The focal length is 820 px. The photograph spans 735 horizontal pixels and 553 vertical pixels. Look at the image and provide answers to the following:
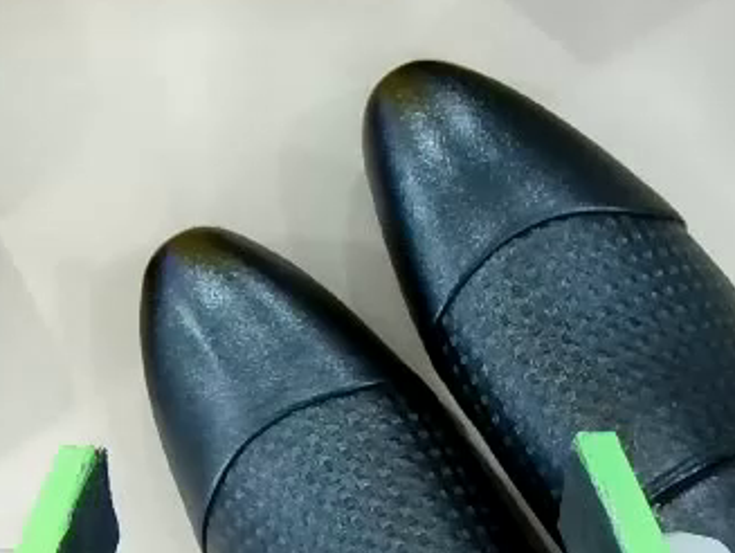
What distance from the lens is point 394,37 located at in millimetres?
264

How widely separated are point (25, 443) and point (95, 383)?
3.6 centimetres

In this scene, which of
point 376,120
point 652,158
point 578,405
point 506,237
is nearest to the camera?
point 578,405

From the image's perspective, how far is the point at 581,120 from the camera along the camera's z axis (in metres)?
0.258

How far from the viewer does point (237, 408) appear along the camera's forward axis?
21.4cm

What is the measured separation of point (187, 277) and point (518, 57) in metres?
0.129

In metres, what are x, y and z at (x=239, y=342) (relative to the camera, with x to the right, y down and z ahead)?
(-0.035, 0.018, 0.219)

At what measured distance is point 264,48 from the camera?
267 mm

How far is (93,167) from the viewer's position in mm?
269

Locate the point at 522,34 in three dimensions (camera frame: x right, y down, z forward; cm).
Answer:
(5.2, -8.0, 26.1)

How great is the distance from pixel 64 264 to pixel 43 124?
2.02 inches

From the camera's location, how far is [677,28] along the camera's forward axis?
0.257 metres

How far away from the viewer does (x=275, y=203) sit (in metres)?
0.263

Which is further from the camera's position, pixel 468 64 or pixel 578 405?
pixel 468 64

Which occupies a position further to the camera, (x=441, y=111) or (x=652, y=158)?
(x=652, y=158)

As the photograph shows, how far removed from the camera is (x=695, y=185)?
25.3 cm

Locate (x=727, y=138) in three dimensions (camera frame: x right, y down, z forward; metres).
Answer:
(0.121, -0.045, 0.253)

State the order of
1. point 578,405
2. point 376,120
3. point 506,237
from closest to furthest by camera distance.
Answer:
point 578,405, point 506,237, point 376,120

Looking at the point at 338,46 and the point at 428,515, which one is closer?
the point at 428,515

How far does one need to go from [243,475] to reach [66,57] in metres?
0.164

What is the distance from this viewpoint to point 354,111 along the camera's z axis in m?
0.264

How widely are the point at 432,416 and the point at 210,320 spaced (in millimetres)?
66

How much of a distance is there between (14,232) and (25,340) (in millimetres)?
38
